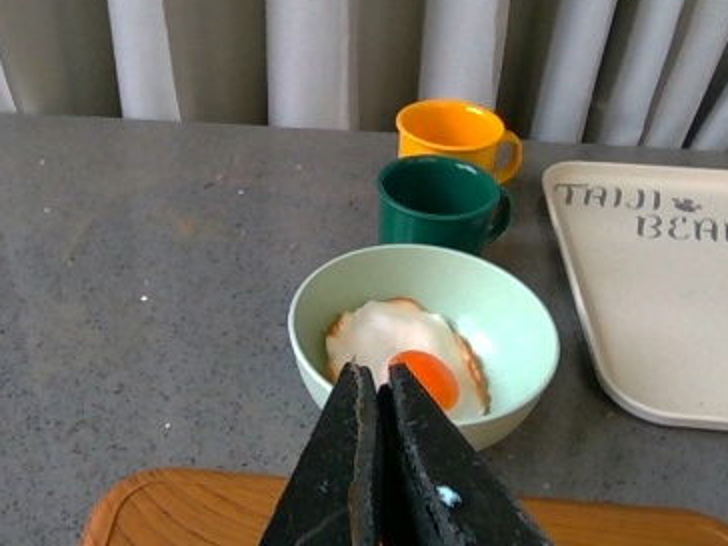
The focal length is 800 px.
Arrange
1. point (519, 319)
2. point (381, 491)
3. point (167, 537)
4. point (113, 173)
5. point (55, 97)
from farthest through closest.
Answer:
point (55, 97) > point (113, 173) > point (519, 319) > point (167, 537) > point (381, 491)

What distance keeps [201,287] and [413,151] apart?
0.169 meters

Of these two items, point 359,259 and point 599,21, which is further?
point 599,21

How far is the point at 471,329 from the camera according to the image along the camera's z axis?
0.442m

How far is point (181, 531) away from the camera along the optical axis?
335 millimetres

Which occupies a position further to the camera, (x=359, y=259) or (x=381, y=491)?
(x=359, y=259)

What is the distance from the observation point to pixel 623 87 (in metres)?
0.657

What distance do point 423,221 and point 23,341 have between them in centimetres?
23.6

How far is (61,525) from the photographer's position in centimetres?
34.6

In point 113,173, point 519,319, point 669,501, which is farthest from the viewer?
point 113,173

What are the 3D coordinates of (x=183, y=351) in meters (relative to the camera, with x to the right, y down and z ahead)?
(-0.101, 0.043, 0.441)

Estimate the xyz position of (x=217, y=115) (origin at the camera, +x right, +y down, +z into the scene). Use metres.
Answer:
(-0.132, -0.142, 0.701)

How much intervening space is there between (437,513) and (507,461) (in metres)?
0.334

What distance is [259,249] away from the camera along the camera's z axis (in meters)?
0.528

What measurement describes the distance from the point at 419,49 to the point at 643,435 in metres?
0.379

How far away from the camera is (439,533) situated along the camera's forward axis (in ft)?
0.237

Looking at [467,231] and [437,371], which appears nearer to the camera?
[437,371]

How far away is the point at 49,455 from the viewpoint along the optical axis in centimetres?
37.6

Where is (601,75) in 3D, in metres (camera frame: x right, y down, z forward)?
(0.197, -0.165, 0.672)

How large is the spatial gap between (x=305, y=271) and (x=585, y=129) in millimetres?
322

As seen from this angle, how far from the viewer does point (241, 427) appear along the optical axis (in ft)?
1.309

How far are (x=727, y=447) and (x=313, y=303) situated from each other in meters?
0.218

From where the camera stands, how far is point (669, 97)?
0.659 meters
